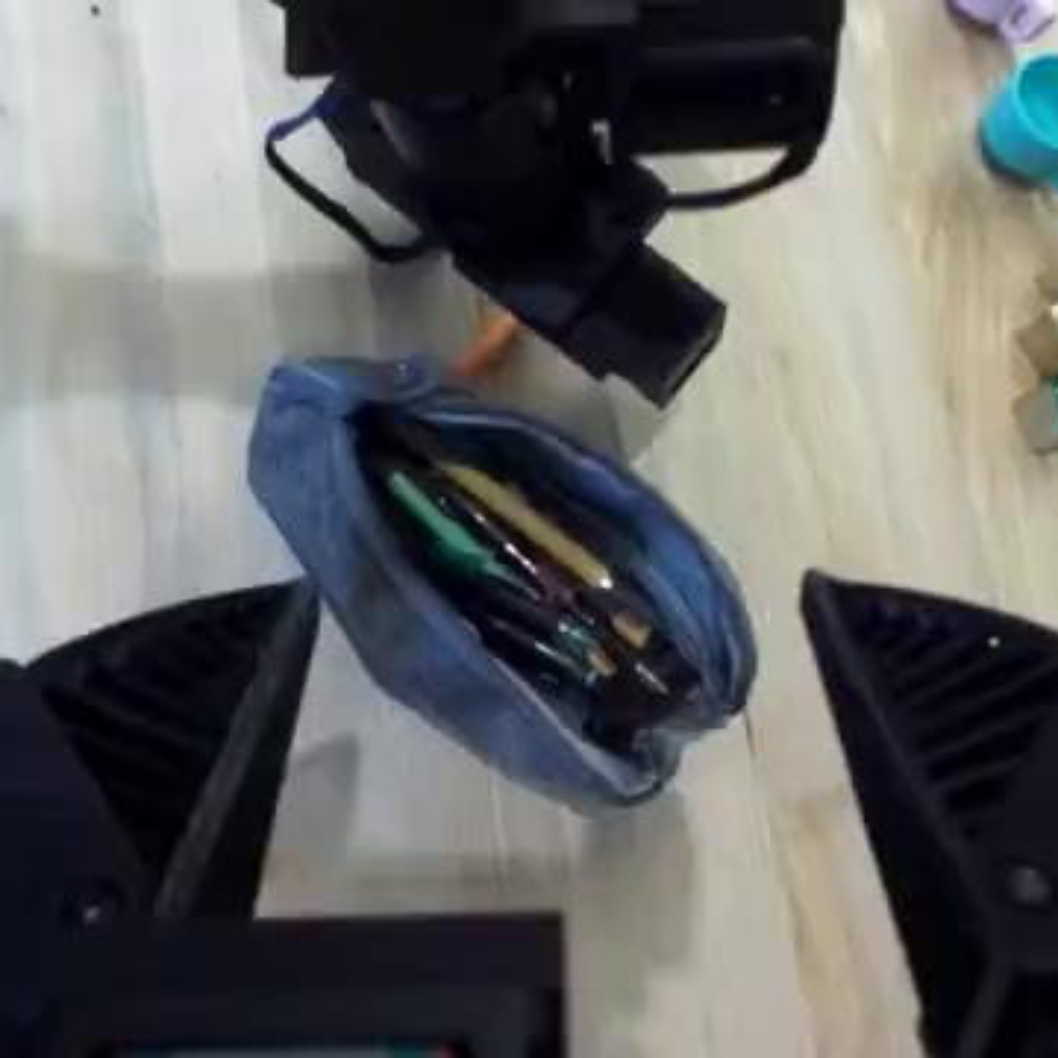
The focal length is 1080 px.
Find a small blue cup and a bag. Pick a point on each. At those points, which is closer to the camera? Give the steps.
Small blue cup: pixel (1047, 113), depth ≈ 56.6 cm
Bag: pixel (433, 665), depth ≈ 38.9 cm
Compare the depths: 38.9 < 56.6
Closer: bag
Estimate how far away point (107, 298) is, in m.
0.471
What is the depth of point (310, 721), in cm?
44.8
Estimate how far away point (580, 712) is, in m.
0.431
